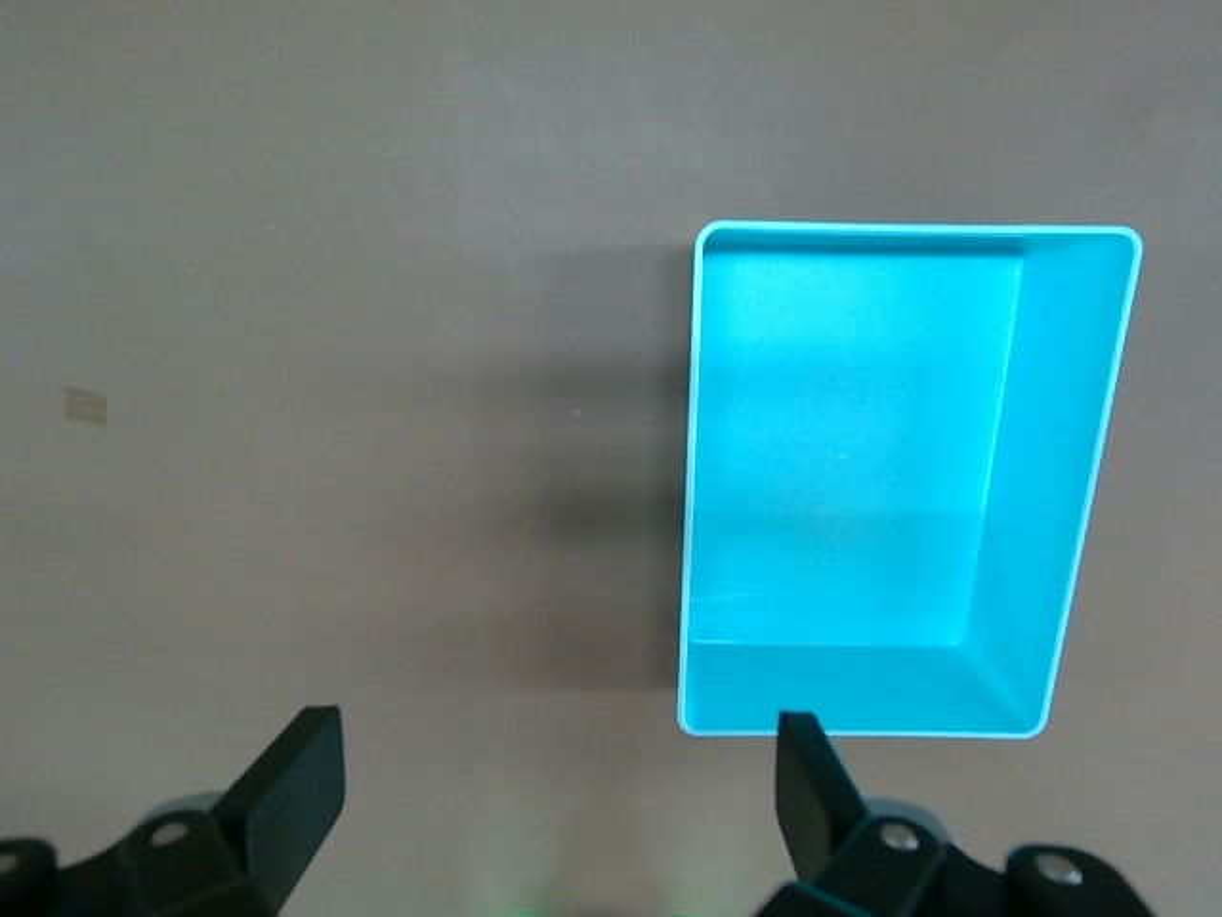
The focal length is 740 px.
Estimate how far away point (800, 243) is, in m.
0.479
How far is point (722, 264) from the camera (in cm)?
49.4
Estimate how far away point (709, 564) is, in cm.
55.6
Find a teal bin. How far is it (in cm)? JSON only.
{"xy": [905, 383], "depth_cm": 51.6}
